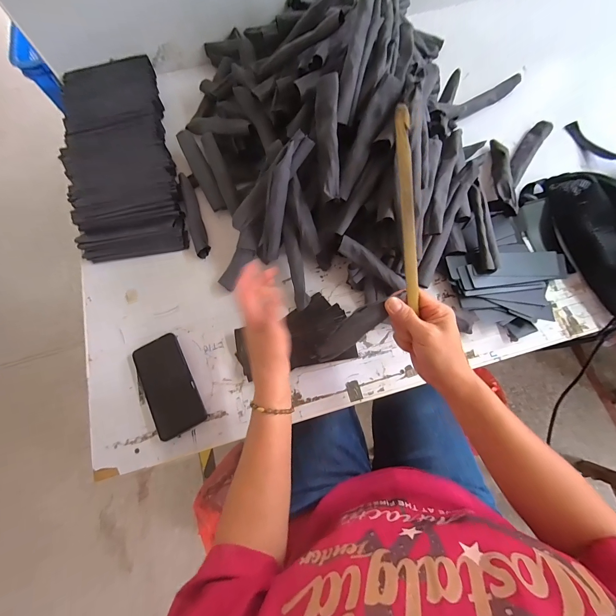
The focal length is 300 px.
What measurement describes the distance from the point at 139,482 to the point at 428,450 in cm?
115.9

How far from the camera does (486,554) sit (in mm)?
244

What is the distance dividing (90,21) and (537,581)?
1.12m

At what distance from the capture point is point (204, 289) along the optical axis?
559mm

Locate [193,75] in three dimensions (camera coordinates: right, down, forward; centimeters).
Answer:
(-28.1, -57.0, 72.9)

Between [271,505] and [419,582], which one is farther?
[271,505]

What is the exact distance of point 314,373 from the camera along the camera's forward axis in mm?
507

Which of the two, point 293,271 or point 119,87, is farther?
point 119,87

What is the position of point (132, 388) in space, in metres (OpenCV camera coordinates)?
(-0.301, 0.138, 0.509)

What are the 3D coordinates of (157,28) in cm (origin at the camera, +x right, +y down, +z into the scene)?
(-34.5, -64.0, 67.9)

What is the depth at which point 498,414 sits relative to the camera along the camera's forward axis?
333 mm

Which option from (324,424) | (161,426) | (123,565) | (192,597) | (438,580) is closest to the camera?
(438,580)

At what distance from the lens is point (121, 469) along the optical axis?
46.7cm

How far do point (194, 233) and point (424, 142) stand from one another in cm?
42.6

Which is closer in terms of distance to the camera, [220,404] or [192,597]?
[192,597]

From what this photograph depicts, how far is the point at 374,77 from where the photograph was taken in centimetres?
45.1

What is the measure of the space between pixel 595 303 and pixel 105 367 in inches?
34.31

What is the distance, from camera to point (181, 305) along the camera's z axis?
55.5 cm

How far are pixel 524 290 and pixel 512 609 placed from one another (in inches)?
18.37

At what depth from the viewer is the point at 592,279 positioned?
52.8cm

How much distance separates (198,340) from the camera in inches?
20.85

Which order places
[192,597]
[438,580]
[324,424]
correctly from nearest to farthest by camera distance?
[438,580] < [192,597] < [324,424]

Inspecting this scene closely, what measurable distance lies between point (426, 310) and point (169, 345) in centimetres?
41.0
